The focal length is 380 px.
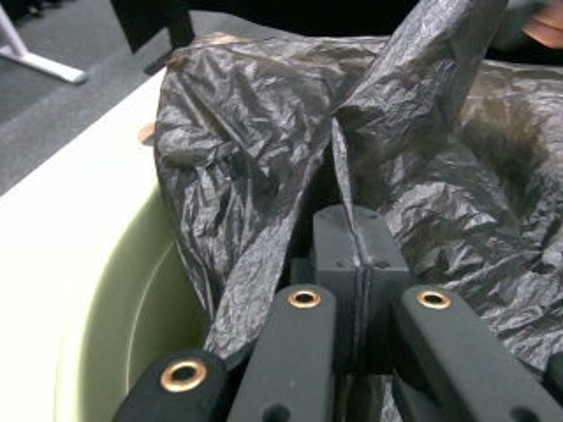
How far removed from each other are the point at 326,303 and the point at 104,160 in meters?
0.46

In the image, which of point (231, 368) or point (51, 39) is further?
point (51, 39)

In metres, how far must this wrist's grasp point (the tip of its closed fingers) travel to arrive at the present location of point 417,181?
0.05

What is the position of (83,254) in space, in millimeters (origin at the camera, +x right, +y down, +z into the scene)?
(-193, 42, 389)

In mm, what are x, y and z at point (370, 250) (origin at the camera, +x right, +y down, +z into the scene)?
(20, 9, 84)

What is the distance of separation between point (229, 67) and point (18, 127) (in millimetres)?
1741

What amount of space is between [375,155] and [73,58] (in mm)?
2134

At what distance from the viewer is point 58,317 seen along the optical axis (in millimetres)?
350

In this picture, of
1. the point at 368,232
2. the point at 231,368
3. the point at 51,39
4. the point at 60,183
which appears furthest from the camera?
the point at 51,39

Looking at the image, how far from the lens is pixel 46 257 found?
1.279ft

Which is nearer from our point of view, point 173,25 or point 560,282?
point 560,282

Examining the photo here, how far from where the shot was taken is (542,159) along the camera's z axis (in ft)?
0.47

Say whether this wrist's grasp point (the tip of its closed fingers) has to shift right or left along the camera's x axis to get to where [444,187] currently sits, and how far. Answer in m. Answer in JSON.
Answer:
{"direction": "right", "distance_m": 0.043}

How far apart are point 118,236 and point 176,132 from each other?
0.05 meters

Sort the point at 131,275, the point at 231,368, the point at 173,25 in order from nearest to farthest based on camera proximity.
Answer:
the point at 231,368 → the point at 131,275 → the point at 173,25

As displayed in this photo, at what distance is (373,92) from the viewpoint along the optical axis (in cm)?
11.5

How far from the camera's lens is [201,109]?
164 mm

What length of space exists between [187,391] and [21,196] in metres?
0.47

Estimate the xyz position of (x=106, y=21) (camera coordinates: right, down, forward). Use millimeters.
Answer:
(-917, -998, 2079)

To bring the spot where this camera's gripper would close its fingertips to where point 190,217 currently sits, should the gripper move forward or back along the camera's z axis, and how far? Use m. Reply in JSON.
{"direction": "forward", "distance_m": 0.023}

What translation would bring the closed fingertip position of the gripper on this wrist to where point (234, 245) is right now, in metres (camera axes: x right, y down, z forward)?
(-0.034, 0.004, 0.014)

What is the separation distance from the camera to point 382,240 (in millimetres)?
89

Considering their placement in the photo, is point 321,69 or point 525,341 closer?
point 525,341

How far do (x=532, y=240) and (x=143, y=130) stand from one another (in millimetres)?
471

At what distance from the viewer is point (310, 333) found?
61 millimetres

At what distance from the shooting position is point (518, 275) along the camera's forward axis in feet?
0.38

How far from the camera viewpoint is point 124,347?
15.3 centimetres
